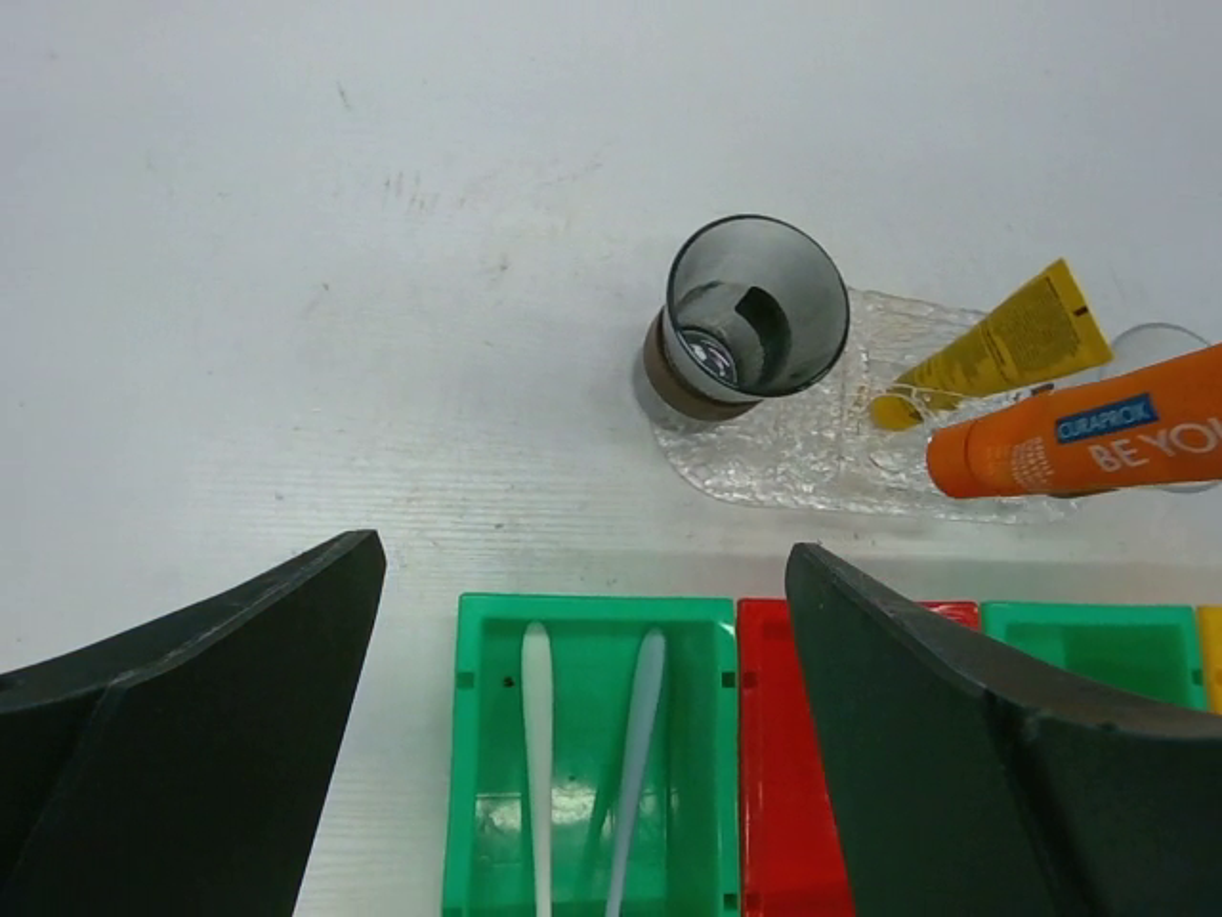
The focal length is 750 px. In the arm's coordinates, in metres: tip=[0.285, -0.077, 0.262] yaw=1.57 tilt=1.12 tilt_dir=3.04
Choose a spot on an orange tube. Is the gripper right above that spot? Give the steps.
Orange tube: at (1142, 428)
Going straight down, the gripper lands at: (515, 598)
Gap right in the picture ~ 0.154 m
Gap up in the picture ~ 0.040 m
Picture right, in the arm's axes = (cos(yaw), sin(yaw)) = (cos(1.57), sin(1.57)) = (0.001, 1.000)
Picture up, in the arm's axes = (-sin(yaw), cos(yaw)) = (-1.000, 0.001)
Move = gap right * picture right + gap up * picture up = 0.154 * (0.001, 1.000) + 0.040 * (-1.000, 0.001) = (-0.040, 0.154) m
Target = tip + move = (0.285, -0.077) + (-0.040, 0.154) = (0.245, 0.077) m
Distance to move = sqrt((-0.040)**2 + 0.154**2) = 0.159 m
Lined up (within 0.02 m)? 0.159 >= 0.02, so no
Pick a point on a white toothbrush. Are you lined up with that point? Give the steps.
White toothbrush: at (652, 660)
Going straight down, the gripper lands at: (515, 598)
Gap right in the picture ~ 0.075 m
Gap up in the picture ~ -0.026 m
Picture right, in the arm's axes = (cos(yaw), sin(yaw)) = (cos(1.57), sin(1.57)) = (0.001, 1.000)
Picture up, in the arm's axes = (-sin(yaw), cos(yaw)) = (-1.000, 0.001)
Move = gap right * picture right + gap up * picture up = 0.075 * (0.001, 1.000) + (-0.026) * (-1.000, 0.001) = (0.026, 0.075) m
Target = tip + move = (0.285, -0.077) + (0.026, 0.075) = (0.311, -0.002) m
Distance to move = sqrt(0.026**2 + 0.075**2) = 0.079 m
Lined up (within 0.02 m)? 0.079 >= 0.02, so no
